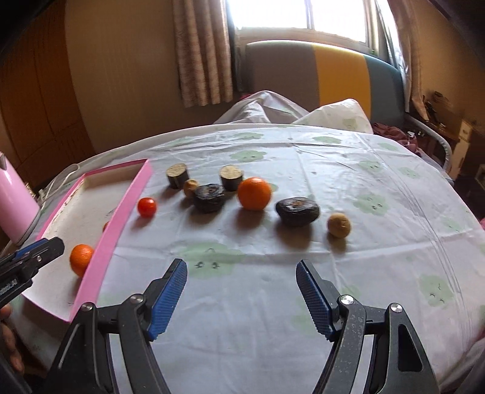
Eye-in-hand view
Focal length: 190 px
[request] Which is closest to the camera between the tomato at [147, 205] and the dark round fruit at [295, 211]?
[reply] the dark round fruit
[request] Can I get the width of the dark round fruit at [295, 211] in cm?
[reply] about 4.3 centimeters
